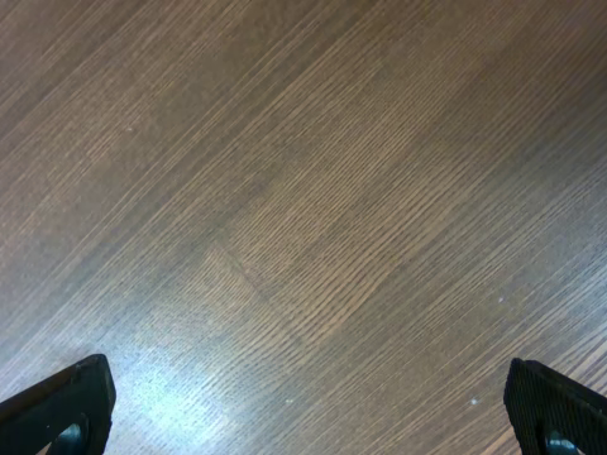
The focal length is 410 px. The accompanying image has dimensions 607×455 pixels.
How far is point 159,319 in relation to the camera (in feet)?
0.966

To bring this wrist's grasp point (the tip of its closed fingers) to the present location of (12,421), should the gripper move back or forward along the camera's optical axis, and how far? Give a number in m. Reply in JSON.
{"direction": "back", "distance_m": 0.030}

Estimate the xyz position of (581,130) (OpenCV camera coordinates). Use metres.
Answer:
(0.178, -0.062, 0.253)

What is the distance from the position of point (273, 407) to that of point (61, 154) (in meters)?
0.242

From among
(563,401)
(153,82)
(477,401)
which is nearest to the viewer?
(563,401)

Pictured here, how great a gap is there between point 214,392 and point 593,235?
27.0cm

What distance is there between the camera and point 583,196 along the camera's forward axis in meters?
0.251

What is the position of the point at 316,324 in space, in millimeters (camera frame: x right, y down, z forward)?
(9, 65, 276)

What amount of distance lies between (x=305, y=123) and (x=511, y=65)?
0.141m

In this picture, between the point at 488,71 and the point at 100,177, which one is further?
the point at 100,177

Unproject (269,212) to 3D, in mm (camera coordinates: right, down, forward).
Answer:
(-23, -10, 285)

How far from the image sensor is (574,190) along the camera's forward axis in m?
0.253

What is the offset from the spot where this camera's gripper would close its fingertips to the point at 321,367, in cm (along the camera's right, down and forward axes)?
(0.9, 5.9, 17.9)

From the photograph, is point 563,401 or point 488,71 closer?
point 563,401

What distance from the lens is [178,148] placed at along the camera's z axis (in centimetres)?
29.8

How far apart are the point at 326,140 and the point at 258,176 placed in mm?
53

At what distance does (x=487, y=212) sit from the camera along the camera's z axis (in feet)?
0.855

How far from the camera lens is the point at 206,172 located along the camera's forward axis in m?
0.293

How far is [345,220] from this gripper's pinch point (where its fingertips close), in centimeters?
18.7

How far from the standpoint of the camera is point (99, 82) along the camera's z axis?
311 mm

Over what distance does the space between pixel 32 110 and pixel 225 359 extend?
9.42 inches

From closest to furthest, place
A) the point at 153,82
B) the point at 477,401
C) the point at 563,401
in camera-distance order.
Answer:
the point at 563,401, the point at 477,401, the point at 153,82

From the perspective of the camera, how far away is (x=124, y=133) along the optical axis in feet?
1.002

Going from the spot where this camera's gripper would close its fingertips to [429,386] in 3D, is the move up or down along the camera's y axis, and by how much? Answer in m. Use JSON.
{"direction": "down", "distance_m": 0.068}

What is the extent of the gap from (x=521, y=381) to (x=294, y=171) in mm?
215

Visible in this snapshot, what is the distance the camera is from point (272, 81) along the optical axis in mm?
288
